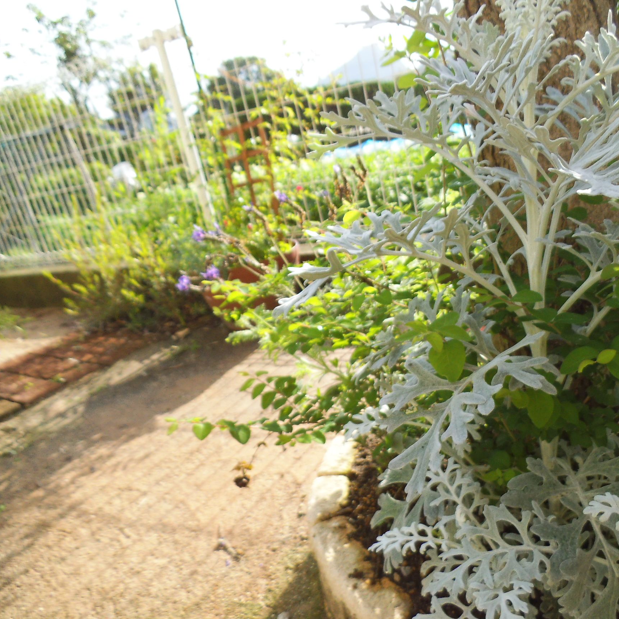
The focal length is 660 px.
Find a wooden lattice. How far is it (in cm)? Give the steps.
Position in the image: (248, 156)
Edges: (245, 122), (251, 204)
Span in the image = √((251 - 245)² + (204 - 122)²) = 82 px
Actual span ≈ 40.8 cm
Depth = focal length × actual span / span in the image = 660 × 40.8 / 82 = 328.4 cm
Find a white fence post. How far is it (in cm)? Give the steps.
Position in the image: (181, 120)
Edges: (156, 30), (211, 225)
Span in the image = √((211 - 156)² + (225 - 30)²) = 203 px
Actual span ≈ 108.5 cm
Depth = focal length × actual span / span in the image = 660 × 108.5 / 203 = 352.8 cm
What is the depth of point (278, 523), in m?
1.884
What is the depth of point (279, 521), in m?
1.889
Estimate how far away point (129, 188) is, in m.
3.885
